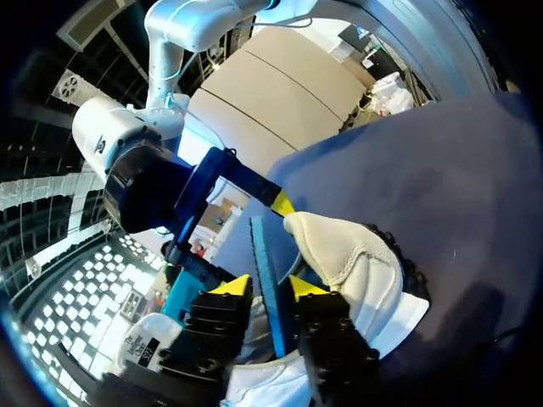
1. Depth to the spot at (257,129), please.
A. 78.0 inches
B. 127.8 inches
A. 78.0 inches
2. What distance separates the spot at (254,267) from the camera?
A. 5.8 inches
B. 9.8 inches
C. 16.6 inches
C. 16.6 inches
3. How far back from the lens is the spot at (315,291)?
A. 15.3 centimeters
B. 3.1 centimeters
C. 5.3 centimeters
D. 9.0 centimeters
D. 9.0 centimeters
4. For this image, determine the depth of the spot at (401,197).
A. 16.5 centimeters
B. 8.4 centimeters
A. 16.5 centimeters
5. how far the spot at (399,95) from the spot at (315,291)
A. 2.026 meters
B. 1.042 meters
A. 2.026 meters
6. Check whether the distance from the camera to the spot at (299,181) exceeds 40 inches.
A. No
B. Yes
A. No
